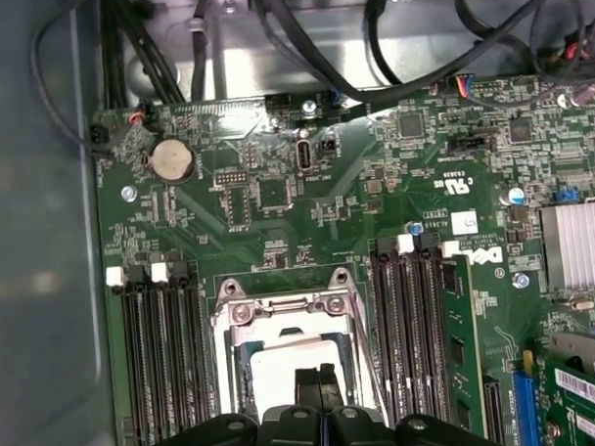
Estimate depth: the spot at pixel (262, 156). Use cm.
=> 19.8
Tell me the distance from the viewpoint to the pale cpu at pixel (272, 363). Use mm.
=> 185
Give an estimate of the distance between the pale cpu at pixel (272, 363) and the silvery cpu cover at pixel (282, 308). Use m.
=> 0.026
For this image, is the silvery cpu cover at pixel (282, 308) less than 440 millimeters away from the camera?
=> yes
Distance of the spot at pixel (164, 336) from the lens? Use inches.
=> 7.5
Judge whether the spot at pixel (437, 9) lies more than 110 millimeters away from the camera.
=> yes
